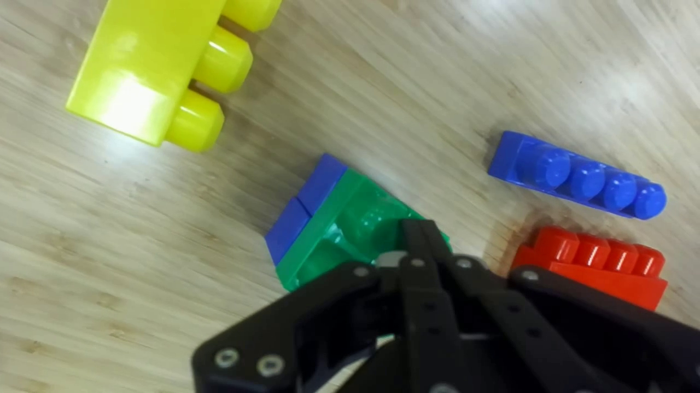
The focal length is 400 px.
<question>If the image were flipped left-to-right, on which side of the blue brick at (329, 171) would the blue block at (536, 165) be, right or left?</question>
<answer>left</answer>
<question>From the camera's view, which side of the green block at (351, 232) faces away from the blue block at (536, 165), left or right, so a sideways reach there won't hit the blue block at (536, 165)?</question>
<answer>left</answer>
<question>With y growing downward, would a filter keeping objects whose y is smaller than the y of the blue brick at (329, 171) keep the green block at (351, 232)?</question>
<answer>no</answer>
